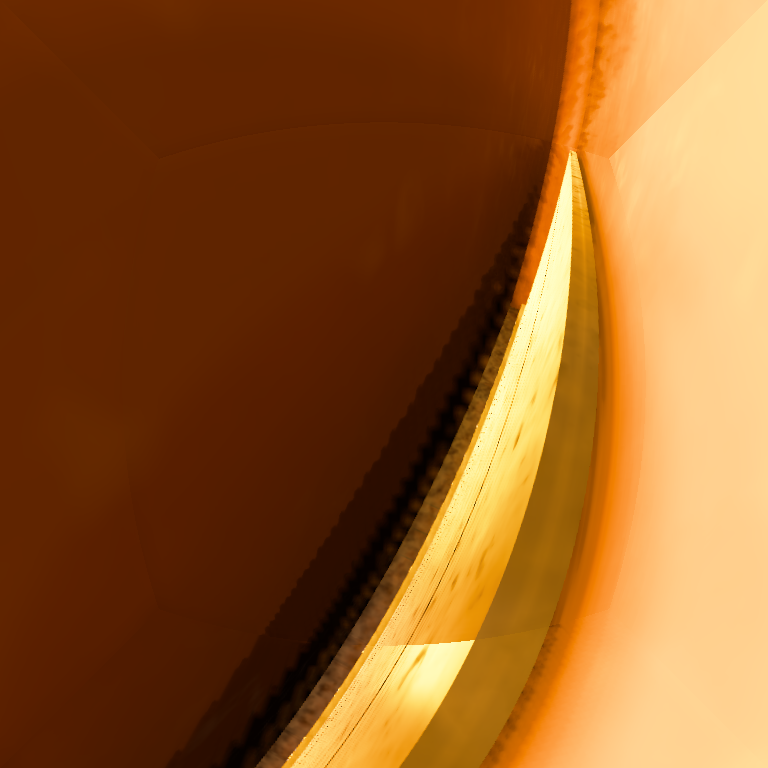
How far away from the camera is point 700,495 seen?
0.229 ft

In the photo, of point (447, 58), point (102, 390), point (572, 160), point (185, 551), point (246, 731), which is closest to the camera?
point (102, 390)

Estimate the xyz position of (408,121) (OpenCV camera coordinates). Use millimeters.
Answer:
(11, -113, 112)

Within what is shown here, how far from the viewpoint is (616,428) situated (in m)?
0.166

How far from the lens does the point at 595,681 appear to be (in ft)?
0.217

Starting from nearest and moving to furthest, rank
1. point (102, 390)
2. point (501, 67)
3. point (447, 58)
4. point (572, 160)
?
point (102, 390), point (447, 58), point (501, 67), point (572, 160)

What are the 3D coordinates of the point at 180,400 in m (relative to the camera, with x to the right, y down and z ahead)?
(-0.051, 0.004, 0.073)

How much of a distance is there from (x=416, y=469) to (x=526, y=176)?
2.226ft

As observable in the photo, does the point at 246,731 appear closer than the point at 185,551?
No

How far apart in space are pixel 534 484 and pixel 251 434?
131 millimetres

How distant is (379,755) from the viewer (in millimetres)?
92

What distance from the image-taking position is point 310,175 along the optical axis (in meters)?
0.082

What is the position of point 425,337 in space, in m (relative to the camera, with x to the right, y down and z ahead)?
(0.035, -0.039, 0.278)

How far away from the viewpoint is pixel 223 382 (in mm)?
86

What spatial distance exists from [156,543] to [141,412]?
0.149 feet

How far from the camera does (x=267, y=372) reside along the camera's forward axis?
0.104m

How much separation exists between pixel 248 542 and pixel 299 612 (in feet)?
0.616

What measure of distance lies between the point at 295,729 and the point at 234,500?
4.670ft

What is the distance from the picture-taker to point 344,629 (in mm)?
742

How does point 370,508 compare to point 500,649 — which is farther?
point 370,508

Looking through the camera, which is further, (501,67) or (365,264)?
(501,67)

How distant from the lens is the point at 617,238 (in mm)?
275

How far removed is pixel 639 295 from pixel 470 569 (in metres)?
0.227
